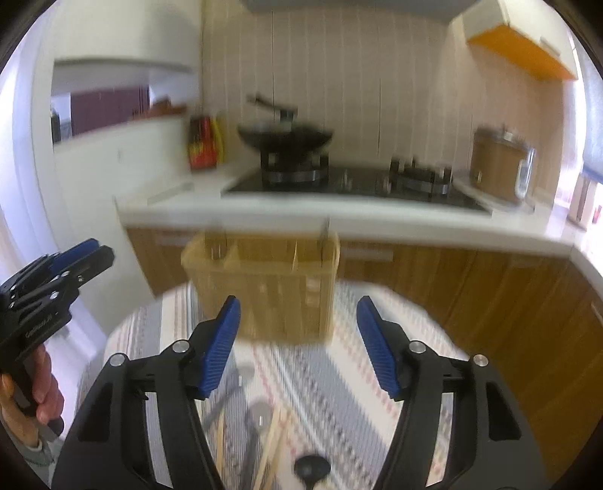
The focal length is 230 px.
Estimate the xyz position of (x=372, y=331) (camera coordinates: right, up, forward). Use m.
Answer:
(0.031, -0.037, 0.092)

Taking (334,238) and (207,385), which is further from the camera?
(334,238)

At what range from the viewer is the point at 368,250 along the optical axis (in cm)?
47.7

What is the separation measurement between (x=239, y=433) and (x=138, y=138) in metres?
0.827

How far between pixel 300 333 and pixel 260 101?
59.0cm

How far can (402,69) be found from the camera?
2.240 ft

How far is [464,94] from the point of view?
0.661 meters

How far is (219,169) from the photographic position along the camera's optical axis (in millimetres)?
878

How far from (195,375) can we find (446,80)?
45.67 inches

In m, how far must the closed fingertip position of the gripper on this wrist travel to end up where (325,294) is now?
0.130

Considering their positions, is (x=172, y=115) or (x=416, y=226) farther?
(x=172, y=115)

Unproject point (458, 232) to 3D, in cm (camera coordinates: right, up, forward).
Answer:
(33.3, 2.7, 40.8)

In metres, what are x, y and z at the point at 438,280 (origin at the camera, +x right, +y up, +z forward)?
(0.339, -0.088, 0.497)

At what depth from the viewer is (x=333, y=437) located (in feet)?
0.628

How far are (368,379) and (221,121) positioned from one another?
1097mm

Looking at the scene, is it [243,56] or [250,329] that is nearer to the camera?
[250,329]

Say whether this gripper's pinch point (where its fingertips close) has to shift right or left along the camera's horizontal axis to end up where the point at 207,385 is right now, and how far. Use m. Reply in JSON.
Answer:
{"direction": "left", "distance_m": 0.033}

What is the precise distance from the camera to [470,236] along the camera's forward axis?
40.5 cm

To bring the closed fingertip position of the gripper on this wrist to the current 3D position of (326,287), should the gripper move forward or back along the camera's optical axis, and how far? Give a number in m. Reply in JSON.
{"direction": "forward", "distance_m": 0.119}

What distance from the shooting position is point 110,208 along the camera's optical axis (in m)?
0.507

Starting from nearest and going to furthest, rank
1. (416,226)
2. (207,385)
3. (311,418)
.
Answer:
(207,385)
(311,418)
(416,226)

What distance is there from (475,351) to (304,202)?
2.722ft

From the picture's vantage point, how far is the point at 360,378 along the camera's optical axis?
0.840ft

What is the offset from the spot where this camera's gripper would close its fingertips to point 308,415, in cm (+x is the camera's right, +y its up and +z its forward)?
(0.8, -16.2, 8.8)

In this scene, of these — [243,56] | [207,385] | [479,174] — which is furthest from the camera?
[243,56]

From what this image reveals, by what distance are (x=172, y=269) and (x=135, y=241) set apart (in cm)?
15.6

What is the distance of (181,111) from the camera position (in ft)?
2.718
